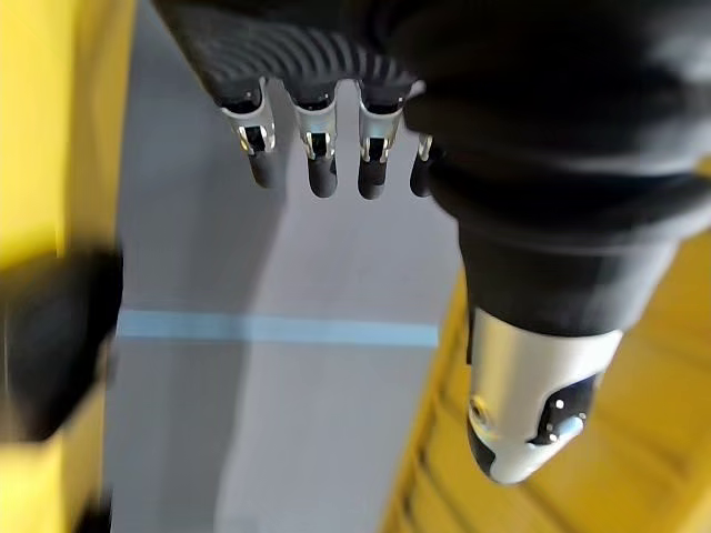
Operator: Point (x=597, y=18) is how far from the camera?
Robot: 43 mm
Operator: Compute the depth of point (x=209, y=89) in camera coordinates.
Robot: 118 mm
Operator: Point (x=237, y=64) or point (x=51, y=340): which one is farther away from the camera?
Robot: point (x=51, y=340)
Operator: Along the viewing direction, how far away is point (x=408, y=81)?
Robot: 84 mm
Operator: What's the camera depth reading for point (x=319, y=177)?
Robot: 182 mm
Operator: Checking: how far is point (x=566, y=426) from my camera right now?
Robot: 78 mm
